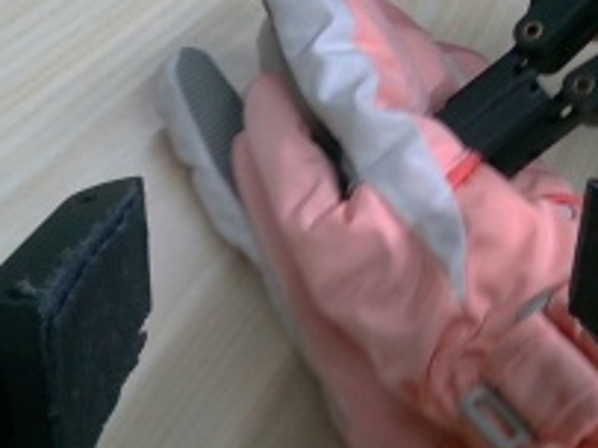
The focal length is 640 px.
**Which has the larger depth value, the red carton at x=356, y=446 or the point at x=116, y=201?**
Not in this picture.

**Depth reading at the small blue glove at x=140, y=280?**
Not in view.

